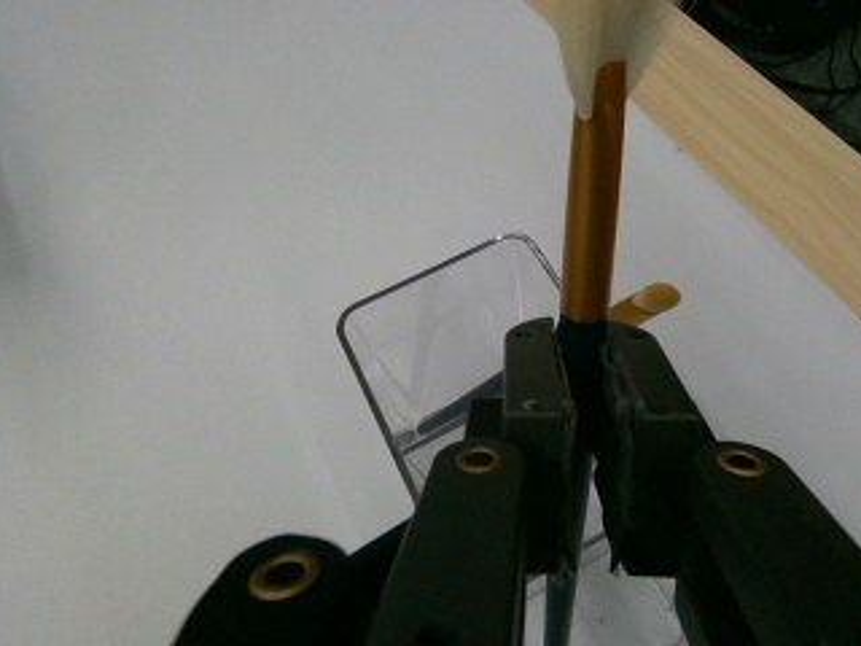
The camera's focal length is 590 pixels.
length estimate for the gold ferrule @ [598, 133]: 3.8cm.
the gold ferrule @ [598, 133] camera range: 8.3cm.
